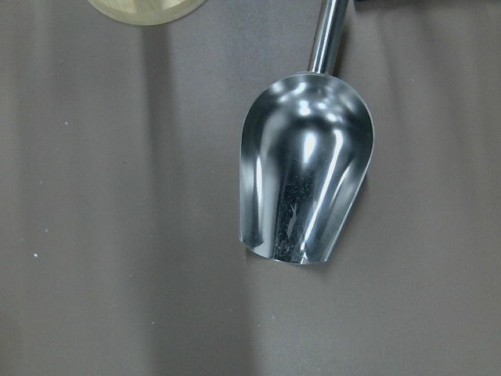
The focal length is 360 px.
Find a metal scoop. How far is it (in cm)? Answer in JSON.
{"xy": [306, 172], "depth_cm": 28.0}
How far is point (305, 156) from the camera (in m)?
0.279
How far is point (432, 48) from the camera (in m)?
0.302
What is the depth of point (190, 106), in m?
0.315
